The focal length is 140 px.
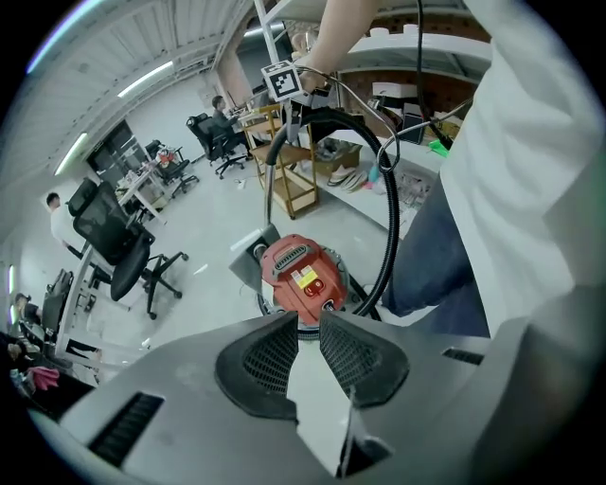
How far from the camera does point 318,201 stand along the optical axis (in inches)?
48.23

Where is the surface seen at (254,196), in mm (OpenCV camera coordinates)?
(-589, -514, 1521)

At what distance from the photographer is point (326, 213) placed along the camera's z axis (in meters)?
1.151

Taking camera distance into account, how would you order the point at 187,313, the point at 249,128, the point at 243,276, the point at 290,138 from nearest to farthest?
the point at 290,138 → the point at 243,276 → the point at 187,313 → the point at 249,128

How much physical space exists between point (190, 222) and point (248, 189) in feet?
2.827

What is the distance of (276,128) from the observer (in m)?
0.649

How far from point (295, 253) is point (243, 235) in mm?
930

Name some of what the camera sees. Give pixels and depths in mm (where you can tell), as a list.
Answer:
- vacuum (300, 276): 411 mm
- hose (392, 237)

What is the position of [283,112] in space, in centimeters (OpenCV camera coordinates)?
(-6.3, -35.7, 31.1)

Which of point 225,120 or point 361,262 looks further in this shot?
point 225,120

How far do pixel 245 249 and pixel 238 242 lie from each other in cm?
68.9

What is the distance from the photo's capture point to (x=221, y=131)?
1623mm

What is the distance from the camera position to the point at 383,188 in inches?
34.07

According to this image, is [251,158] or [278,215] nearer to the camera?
[278,215]

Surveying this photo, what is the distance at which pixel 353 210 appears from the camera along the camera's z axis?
1118 mm

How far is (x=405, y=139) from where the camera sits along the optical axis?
47.0 cm

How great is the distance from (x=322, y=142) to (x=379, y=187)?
56.9 centimetres

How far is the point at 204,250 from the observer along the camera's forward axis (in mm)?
1177
